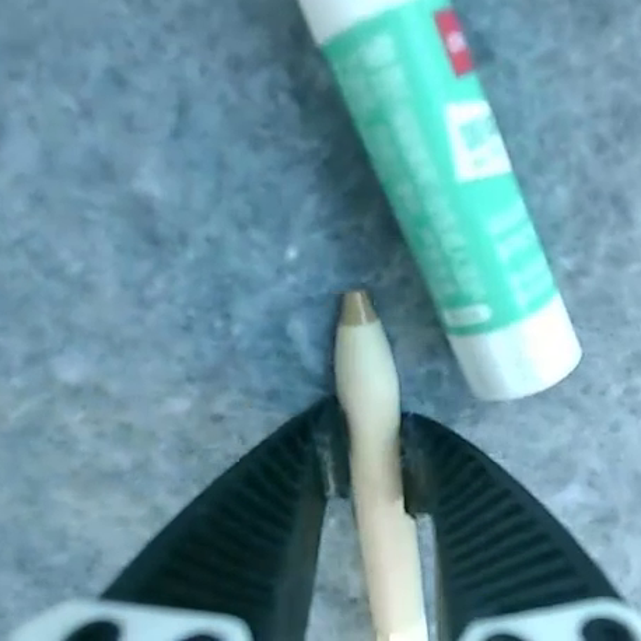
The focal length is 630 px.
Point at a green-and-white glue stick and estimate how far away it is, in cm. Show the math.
Position in the image: (431, 164)
Edges: (386, 192), (502, 140)
Size in the image = √((502 − 386)² + (192 − 140)²) = 127 px
Real size ≈ 1.9 cm
Depth = focal length × real size / size in the image = 630 × 1.9 / 127 = 9.4 cm
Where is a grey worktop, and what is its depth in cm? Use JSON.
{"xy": [116, 178], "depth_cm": 10.3}
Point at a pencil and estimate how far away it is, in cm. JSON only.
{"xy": [363, 347], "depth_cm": 10.9}
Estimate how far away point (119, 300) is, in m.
0.109
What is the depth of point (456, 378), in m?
0.117
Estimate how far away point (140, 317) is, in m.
0.110
